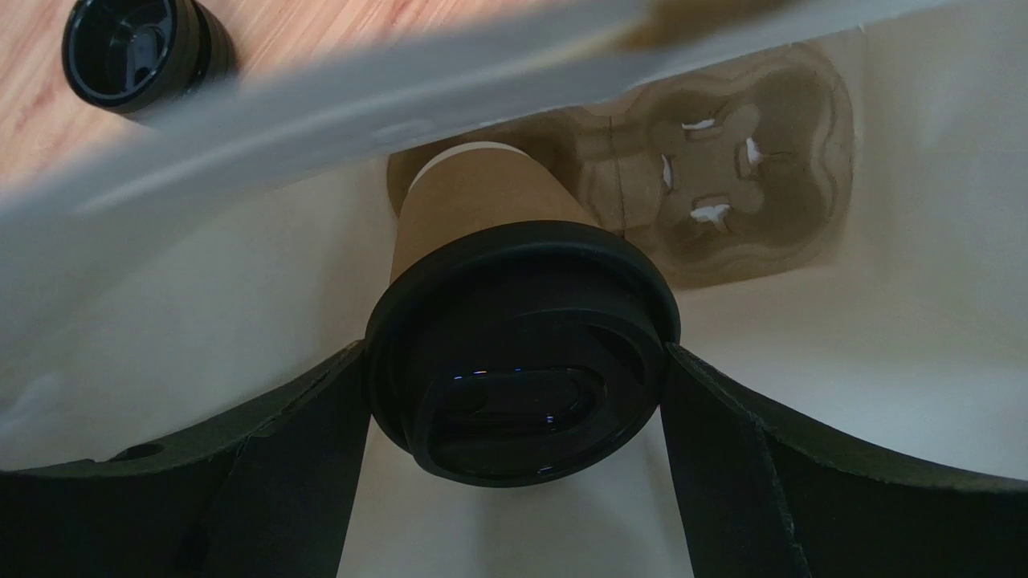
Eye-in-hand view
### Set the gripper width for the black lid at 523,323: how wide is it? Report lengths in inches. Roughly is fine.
3 in

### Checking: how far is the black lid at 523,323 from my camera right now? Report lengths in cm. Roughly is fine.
12 cm

